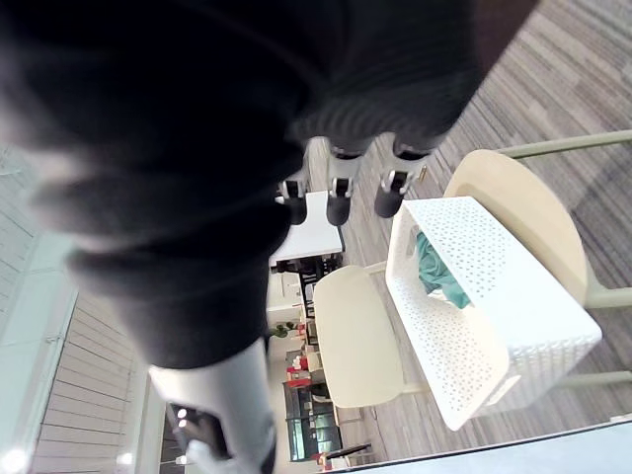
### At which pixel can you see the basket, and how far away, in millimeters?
(473, 325), 628 millimeters

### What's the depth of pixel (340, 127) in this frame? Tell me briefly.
Seen from the camera, pixel (340, 127) lies at a depth of 70 millimeters.

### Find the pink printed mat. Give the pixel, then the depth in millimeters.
There isn't a pink printed mat in this view.

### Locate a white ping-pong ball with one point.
I can't find the white ping-pong ball in this picture.

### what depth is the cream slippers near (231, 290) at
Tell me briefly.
This photo doesn't show any cream slippers.

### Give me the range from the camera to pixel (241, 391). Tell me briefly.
Pixel (241, 391) has a depth from the camera of 63 millimeters.

